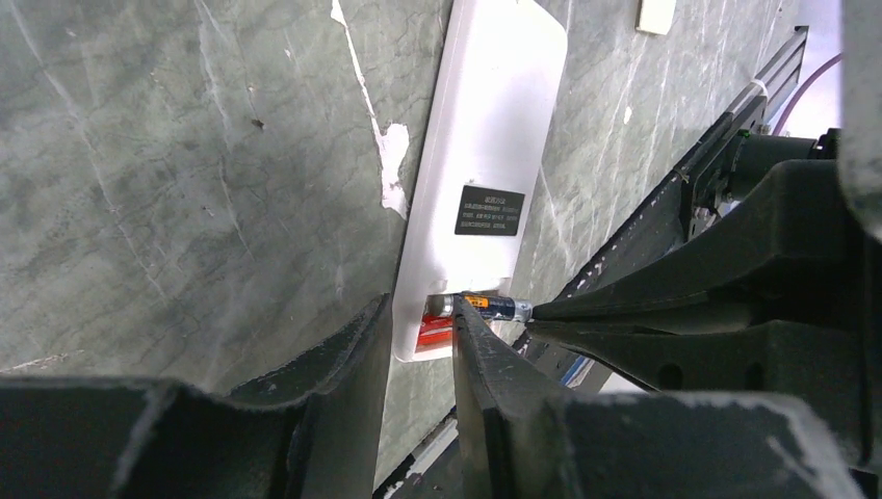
- the battery at (497,307) horizontal side vs hand: right
- L/R offset to the black label (millimetres): 24 right
